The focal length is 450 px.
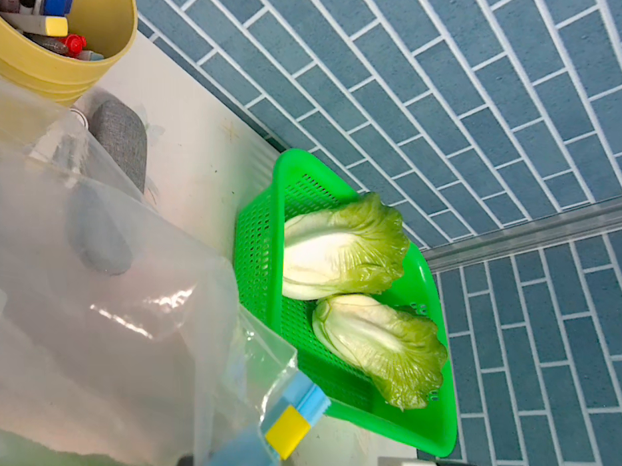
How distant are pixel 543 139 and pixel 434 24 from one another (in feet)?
0.83

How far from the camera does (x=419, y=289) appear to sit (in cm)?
70.5

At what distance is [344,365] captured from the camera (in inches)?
24.99

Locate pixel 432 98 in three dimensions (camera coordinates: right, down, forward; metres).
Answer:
(0.147, -0.163, 0.621)

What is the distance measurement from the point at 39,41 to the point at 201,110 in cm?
32.3

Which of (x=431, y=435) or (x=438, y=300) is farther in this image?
(x=438, y=300)

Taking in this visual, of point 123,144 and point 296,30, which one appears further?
point 296,30

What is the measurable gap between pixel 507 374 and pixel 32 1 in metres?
0.81

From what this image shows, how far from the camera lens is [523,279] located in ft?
2.79

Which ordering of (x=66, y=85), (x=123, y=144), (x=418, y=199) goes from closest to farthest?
1. (x=66, y=85)
2. (x=123, y=144)
3. (x=418, y=199)

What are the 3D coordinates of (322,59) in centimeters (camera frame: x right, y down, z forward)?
(1.0, -20.0, 56.1)

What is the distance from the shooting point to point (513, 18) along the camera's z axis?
0.53m

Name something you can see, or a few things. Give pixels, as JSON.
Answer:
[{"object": "yellow slider", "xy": [287, 433]}]

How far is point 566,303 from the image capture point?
801 mm

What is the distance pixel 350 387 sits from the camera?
62.8 centimetres

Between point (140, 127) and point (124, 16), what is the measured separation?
0.502 ft

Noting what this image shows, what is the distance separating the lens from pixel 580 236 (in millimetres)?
822

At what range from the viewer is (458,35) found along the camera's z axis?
1.780 feet
